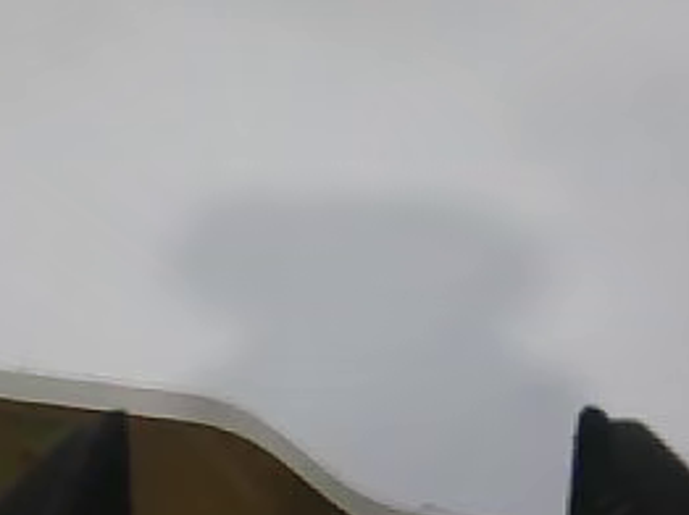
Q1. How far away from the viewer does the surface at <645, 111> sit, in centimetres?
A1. 39.5 centimetres

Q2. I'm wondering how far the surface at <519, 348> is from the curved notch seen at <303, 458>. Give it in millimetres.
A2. 66 millimetres

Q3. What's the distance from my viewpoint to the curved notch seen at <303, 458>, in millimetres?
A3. 336 millimetres

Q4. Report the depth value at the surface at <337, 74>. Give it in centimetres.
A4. 40.1 centimetres

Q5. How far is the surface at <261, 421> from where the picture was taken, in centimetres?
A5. 33.9 centimetres

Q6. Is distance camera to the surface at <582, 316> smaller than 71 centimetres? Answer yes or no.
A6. yes

